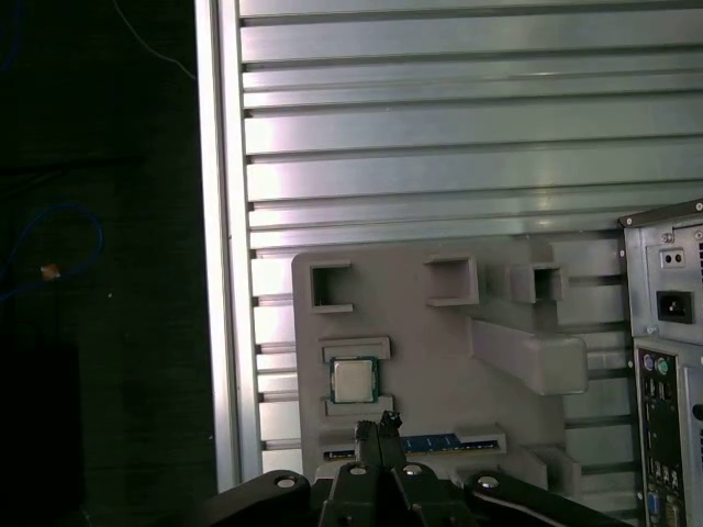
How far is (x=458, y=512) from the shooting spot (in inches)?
3.59

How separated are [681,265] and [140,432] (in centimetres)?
129.2

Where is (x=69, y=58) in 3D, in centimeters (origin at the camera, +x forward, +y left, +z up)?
(123.0, 80.2, 60.3)

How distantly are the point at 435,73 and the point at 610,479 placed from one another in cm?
38.0

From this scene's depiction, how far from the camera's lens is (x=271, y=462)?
1.183 feet

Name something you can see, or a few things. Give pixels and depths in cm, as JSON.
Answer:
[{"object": "cpu", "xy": [354, 382], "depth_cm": 34.3}]

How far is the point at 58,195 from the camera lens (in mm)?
1221

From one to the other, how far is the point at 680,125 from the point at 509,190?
163 mm

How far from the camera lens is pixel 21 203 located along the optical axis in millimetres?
1217

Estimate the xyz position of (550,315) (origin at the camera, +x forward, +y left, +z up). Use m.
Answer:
(0.363, -0.168, -0.039)

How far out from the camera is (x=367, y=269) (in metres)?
0.36

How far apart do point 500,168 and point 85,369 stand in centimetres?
125.6

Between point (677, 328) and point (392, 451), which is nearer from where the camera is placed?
point (392, 451)

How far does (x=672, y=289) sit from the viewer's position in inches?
13.07

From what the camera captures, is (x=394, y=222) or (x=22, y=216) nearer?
(x=394, y=222)

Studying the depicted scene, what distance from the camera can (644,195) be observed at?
0.37 metres

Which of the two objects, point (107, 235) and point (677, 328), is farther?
point (107, 235)

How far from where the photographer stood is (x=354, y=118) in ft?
1.22
